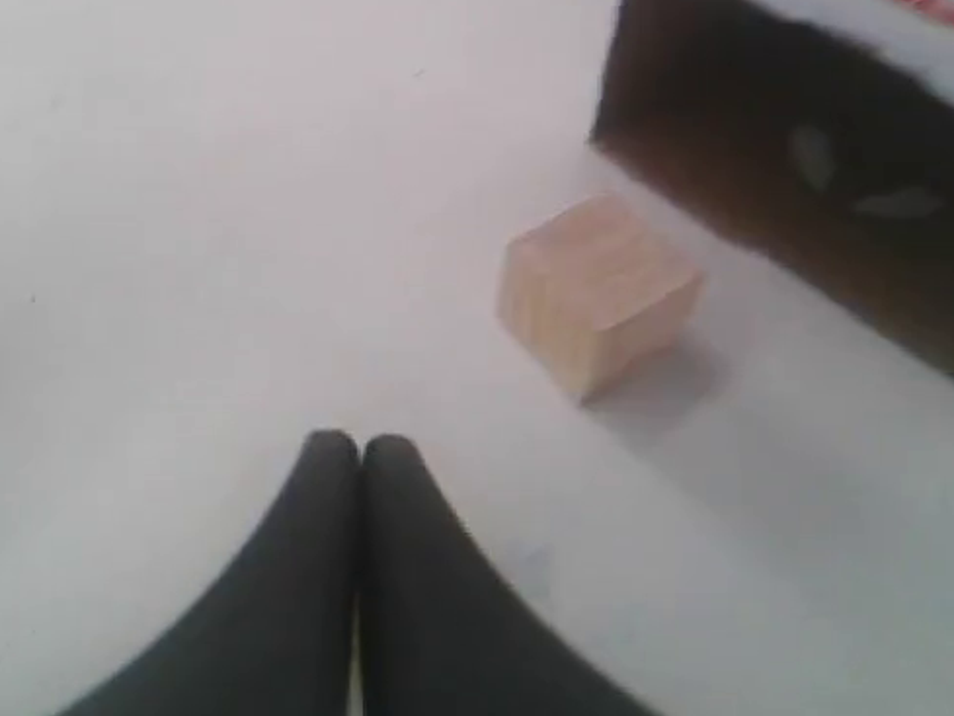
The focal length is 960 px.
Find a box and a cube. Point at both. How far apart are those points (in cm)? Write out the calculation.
Box: pixel (806, 131), depth ≈ 56.4 cm
Cube: pixel (599, 295), depth ≈ 40.9 cm
Offset across the image ≈ 18.1 cm
Depth offset = 56.4 - 40.9 = 15.5 cm
Straight-line distance = sqrt(offset across the image^2 + depth offset^2) = sqrt(18.1^2 + 15.5^2) = 23.8 cm
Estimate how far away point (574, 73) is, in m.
0.59
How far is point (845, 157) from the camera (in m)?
0.55
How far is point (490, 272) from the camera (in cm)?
49.3
